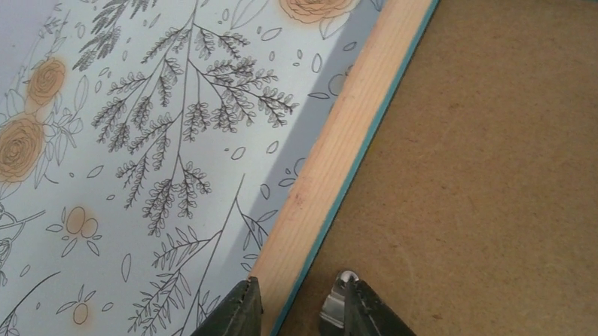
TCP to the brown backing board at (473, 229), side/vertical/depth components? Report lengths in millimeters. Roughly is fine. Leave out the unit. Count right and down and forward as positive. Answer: (51, -17, 10)
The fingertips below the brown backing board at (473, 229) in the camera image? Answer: yes
